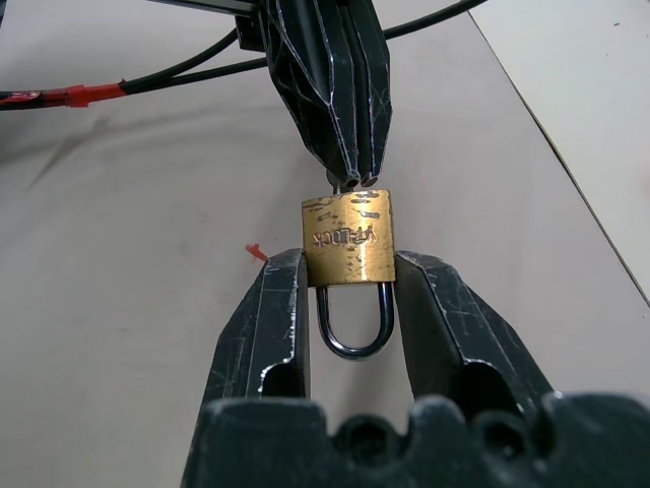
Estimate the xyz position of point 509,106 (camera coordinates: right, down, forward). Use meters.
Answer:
(0.131, -0.093, 0.275)

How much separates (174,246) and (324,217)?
0.427ft

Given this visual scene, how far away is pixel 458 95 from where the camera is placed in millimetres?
278

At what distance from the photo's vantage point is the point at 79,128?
24.9cm

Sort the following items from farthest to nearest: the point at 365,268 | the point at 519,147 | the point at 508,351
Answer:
the point at 519,147, the point at 365,268, the point at 508,351

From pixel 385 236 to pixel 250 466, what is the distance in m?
0.07

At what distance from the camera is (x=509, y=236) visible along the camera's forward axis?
0.22 m

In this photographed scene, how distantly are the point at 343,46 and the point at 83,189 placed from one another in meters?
0.18

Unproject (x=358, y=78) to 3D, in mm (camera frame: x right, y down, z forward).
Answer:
(11, -44, 109)

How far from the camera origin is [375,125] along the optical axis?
10.7cm

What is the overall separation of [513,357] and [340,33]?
0.304ft

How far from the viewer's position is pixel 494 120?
0.27 m

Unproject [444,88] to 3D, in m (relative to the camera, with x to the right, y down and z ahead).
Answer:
(0.087, -0.106, 0.280)

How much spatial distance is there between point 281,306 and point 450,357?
0.097 ft

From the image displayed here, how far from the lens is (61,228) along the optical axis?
0.701 ft

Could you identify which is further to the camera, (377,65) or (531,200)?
(531,200)

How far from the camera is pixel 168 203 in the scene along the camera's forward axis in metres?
0.22

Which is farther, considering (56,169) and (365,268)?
(56,169)

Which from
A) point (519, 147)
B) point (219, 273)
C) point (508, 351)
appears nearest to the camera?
point (508, 351)

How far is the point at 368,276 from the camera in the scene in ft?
0.33

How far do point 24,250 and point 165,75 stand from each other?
0.448 ft

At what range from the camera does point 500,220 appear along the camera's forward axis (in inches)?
8.88

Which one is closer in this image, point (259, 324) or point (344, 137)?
point (259, 324)
